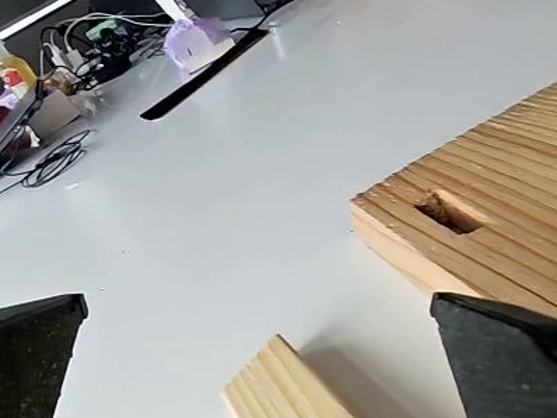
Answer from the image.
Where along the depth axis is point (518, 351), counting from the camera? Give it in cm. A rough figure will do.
7 centimeters.
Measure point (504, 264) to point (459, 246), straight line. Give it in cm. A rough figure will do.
2 centimeters.
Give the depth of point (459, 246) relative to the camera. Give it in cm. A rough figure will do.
18 centimeters.
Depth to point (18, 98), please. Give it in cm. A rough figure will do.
91 centimeters.
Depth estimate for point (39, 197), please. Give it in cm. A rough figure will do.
54 centimeters.
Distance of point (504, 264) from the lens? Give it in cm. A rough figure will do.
16 centimeters.
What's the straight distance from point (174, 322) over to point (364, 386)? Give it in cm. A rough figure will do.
12 centimeters.
